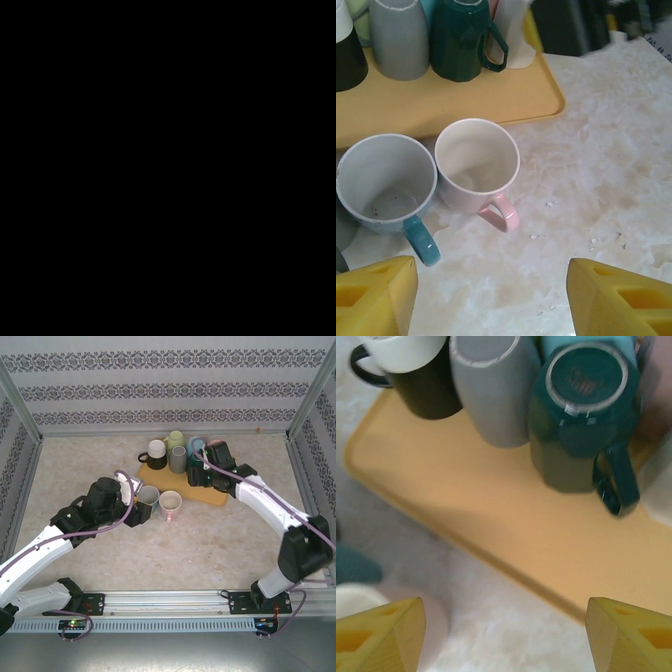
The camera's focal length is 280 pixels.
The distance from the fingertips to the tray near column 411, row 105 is 337 millimetres.
